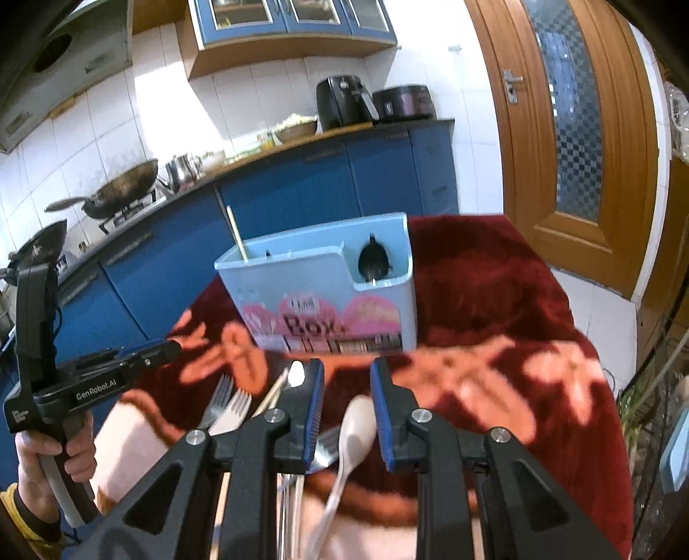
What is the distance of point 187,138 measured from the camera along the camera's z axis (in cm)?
83.6

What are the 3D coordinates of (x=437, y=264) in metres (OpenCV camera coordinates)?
(0.124, -0.047, 0.337)

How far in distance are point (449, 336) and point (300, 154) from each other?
0.716 meters

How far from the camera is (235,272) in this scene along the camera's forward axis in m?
0.239

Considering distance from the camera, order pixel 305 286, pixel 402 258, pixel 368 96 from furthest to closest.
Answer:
pixel 368 96, pixel 402 258, pixel 305 286

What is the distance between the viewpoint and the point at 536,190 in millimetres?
986

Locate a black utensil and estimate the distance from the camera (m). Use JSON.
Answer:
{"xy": [375, 259], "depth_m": 0.250}

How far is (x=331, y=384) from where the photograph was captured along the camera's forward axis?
227mm

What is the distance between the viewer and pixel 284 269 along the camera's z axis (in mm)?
217

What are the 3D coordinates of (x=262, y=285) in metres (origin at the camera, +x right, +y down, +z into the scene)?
(-0.077, -0.013, 0.235)

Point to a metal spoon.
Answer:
[296, 373]

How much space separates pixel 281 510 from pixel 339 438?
0.071 metres

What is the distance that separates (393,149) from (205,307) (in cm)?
94.0

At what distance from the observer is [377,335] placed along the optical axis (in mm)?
239

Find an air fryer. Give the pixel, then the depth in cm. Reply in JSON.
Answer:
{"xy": [342, 101], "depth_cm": 91.9}

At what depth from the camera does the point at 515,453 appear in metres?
0.055

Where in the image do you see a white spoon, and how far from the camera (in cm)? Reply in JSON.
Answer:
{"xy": [355, 427], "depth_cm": 17.0}

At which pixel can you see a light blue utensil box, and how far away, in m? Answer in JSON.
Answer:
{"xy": [323, 297], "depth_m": 0.224}

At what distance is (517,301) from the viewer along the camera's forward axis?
24.4 centimetres

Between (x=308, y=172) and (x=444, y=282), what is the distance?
2.110ft

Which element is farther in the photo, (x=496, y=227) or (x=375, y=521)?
(x=496, y=227)

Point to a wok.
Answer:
(120, 194)

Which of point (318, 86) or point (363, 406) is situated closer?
point (363, 406)
